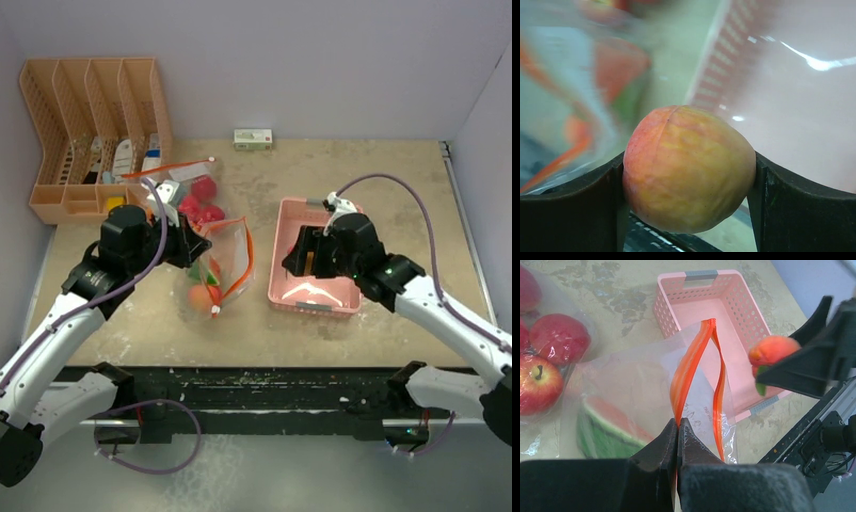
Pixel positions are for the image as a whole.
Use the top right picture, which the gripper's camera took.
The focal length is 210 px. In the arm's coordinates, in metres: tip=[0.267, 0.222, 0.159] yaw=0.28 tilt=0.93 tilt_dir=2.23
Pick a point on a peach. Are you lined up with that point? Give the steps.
Peach: pixel (688, 168)
Where the gripper would land if it went straight down: (739, 135)
Error right in the picture: about 0.025 m, ignoring height (the point only appears left of the landing spot because of the viewpoint)
Error up in the picture: about 0.001 m
Picture right, in the arm's axes = (cos(yaw), sin(yaw)) = (cos(0.28), sin(0.28)) = (0.961, 0.276)
Picture up, in the arm's axes = (-sin(yaw), cos(yaw)) = (-0.276, 0.961)
Move = error right * picture right + error up * picture up = 0.025 * (0.961, 0.276) + 0.001 * (-0.276, 0.961) = (0.024, 0.008) m
Goal = tip + move = (0.267, 0.222) + (0.024, 0.008) = (0.291, 0.230) m
Distance to move = sqrt(0.024^2 + 0.008^2) = 0.025 m
Lined up (within 0.02 m)? 0.025 >= 0.02, so no
